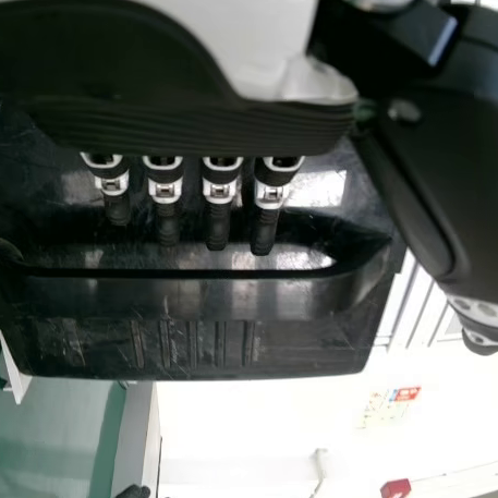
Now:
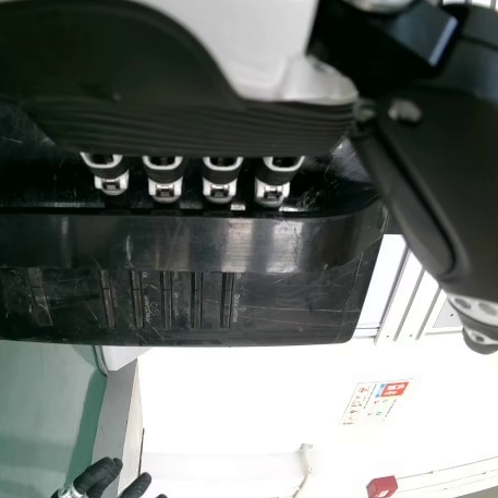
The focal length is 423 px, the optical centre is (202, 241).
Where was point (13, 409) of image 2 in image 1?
[42, 431]
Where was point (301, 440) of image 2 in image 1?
[315, 446]
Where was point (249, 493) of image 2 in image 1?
[264, 497]
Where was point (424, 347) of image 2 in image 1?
[435, 353]
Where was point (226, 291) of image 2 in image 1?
[247, 334]
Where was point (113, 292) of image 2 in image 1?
[143, 337]
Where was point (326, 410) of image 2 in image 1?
[340, 415]
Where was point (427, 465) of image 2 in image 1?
[440, 468]
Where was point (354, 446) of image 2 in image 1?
[368, 449]
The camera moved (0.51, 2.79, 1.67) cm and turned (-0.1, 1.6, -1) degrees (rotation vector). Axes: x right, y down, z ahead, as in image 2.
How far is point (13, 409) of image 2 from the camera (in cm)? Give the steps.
In image 1: (42, 431)
Lens distortion: too large to triangulate
Depth ≈ 35.7 cm
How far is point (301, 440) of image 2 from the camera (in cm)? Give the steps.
In image 1: (315, 446)
Lens distortion: too large to triangulate
Depth ≈ 116.5 cm
